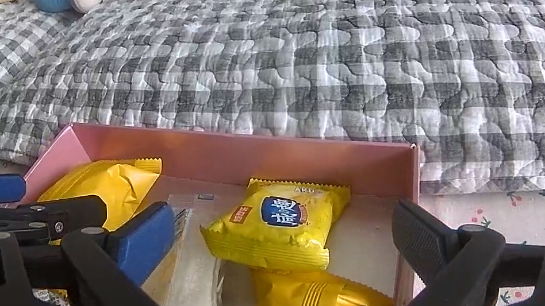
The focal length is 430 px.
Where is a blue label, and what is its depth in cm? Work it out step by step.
Position in the image: (280, 217)
Edge pixels: (260, 209), (306, 215)
Apparent span = √((306 - 260)² + (215 - 209)²) = 46 px
Actual span ≈ 2.3 cm
Depth = focal length × actual span / apparent span = 430 × 2.3 / 46 = 21.5 cm
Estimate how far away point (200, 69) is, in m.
0.321
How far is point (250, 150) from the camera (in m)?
0.258
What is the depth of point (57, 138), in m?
0.284
